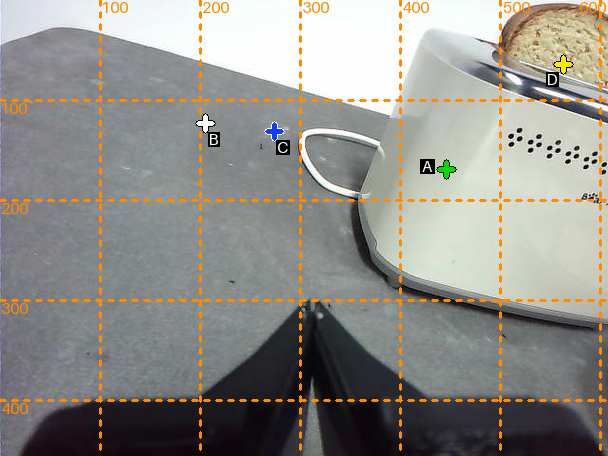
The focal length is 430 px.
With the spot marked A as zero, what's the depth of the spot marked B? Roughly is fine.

Around 23 centimeters, I think.

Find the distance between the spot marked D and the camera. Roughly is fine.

It's roughly 35 centimeters from the lens.

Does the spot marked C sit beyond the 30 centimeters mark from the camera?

yes

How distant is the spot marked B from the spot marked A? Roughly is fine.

Just about 33 centimeters.

